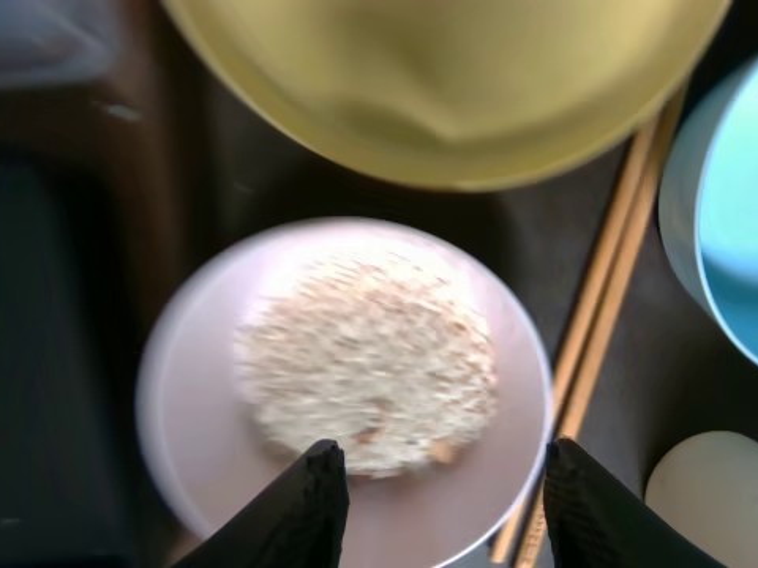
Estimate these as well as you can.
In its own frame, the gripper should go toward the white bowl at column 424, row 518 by 0.01 metres left and 0.09 metres down.
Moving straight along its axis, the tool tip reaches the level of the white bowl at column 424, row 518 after 0.06 metres.
